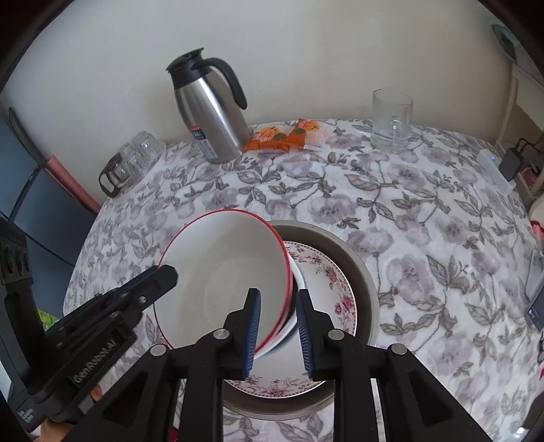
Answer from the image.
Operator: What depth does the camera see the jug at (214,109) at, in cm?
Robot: 35.5 cm
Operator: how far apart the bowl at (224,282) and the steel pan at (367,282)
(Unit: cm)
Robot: 14.2 cm
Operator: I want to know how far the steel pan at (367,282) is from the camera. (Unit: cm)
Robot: 20.0 cm
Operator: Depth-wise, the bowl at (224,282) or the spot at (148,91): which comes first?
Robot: The bowl at (224,282)
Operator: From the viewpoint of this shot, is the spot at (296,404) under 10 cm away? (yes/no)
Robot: No
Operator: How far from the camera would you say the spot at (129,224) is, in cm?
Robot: 46.9 cm
